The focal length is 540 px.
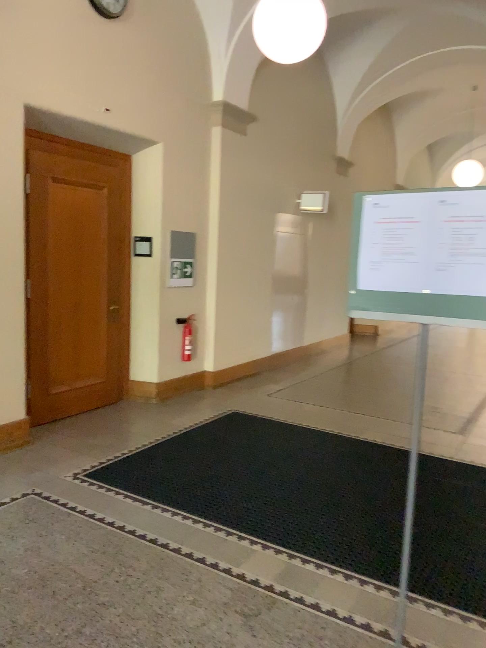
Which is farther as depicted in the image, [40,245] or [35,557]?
[40,245]

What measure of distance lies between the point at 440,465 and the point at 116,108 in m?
4.07

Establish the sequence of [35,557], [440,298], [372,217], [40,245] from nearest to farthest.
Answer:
[440,298], [372,217], [35,557], [40,245]

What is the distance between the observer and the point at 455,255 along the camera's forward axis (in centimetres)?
155

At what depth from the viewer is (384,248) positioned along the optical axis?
5.46ft

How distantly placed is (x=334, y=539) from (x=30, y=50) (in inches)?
156

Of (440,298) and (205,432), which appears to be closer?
(440,298)

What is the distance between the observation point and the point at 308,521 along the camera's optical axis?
3.30 metres

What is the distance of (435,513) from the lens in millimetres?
3467

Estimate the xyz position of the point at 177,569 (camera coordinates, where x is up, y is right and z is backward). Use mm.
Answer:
(-1281, -329, -2742)

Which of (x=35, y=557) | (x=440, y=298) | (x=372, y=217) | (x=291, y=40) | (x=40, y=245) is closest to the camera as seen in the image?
(x=440, y=298)

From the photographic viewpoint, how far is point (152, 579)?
2652 millimetres

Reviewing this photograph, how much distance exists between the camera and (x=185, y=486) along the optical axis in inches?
146

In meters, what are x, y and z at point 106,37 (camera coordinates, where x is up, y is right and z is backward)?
(2.38, -1.16, -4.62)

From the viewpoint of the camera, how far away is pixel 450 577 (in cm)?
278

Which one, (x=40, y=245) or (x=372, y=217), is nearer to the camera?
(x=372, y=217)

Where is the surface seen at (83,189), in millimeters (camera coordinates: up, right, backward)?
(1170, -1459, -4980)

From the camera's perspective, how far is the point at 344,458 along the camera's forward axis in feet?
14.3

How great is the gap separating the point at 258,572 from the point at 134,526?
817 mm

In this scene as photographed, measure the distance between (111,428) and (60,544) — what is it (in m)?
1.96

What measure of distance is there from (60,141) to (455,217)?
13.1 feet

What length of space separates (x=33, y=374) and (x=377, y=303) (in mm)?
3611

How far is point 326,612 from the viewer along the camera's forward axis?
2467mm
